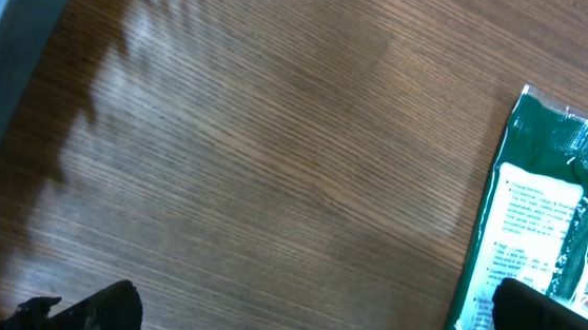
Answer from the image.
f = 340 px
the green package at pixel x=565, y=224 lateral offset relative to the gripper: 14.8 cm to the right.
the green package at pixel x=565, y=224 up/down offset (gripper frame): 4.1 cm down.
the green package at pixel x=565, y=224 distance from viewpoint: 20.2 cm.
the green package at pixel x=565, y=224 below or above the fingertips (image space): Above.
